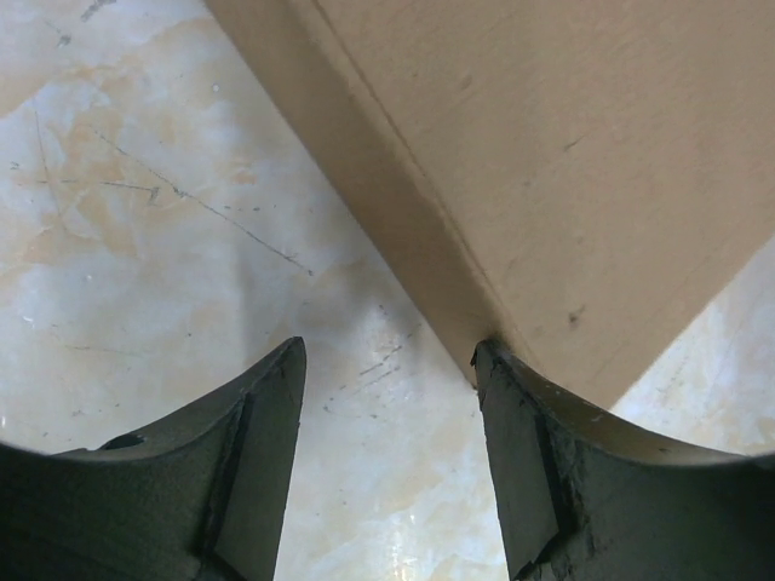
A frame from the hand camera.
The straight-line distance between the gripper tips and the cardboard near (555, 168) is 0.072 m.
